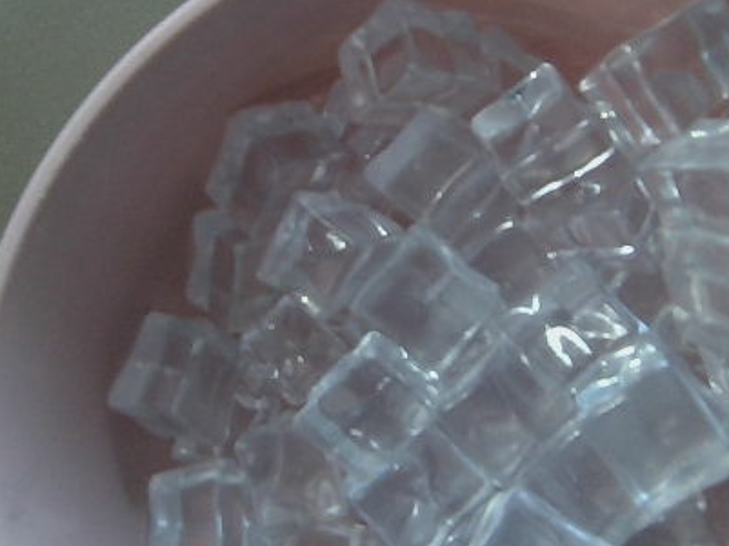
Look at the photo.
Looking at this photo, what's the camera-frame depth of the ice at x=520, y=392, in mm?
179 mm.
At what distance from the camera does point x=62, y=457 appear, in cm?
17.3 cm.
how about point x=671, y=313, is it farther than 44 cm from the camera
No.
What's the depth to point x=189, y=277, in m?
0.200 m.
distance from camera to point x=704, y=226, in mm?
176 mm.
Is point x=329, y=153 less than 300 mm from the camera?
Yes.
